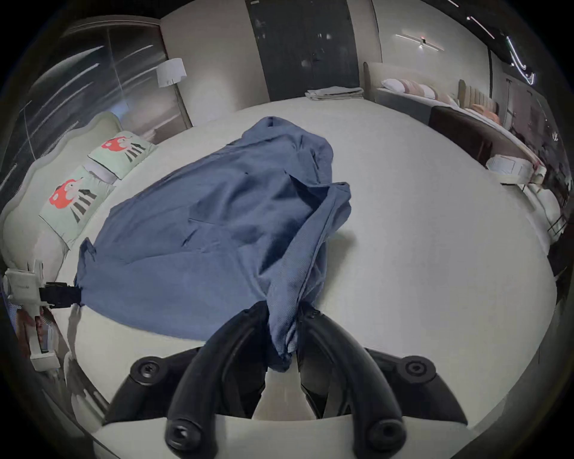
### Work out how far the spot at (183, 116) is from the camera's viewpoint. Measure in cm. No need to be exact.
Depth: 192 centimetres.

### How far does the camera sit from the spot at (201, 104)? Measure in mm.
Approximately 1957 millimetres.

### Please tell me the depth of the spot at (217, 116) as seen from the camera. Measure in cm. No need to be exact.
The spot at (217, 116) sits about 217 centimetres away.

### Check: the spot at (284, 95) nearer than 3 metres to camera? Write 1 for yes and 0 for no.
1

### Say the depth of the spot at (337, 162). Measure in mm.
Approximately 245 millimetres.

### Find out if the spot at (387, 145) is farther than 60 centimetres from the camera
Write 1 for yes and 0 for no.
0

